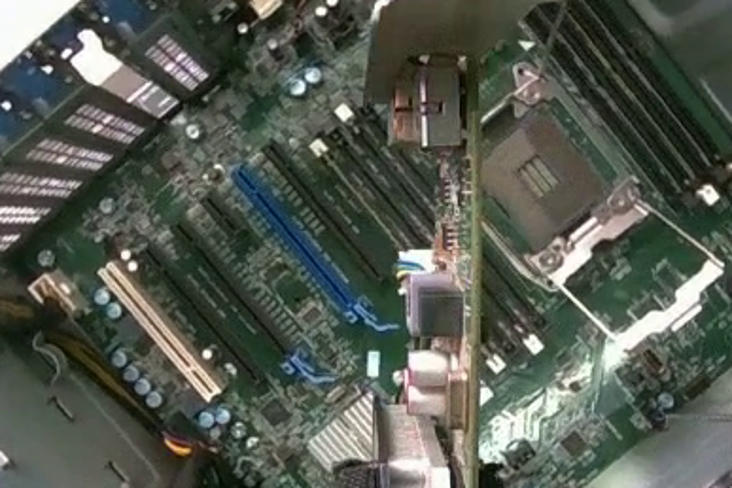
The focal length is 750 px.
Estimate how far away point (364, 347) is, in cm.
38.6
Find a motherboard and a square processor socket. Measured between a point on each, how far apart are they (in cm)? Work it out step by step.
Motherboard: at (233, 263), depth: about 38.4 cm
Square processor socket: at (545, 184), depth: about 38.3 cm
Gap across the image: about 16.5 cm
Depth gap = 38.4 - 38.3 = 0.1 cm
Straight-line distance = sqrt(gap across the image^2 + depth gap^2) = sqrt(16.5^2 + 0.1^2) = 16.5 cm
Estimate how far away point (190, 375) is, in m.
0.37
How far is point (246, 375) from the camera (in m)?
0.38
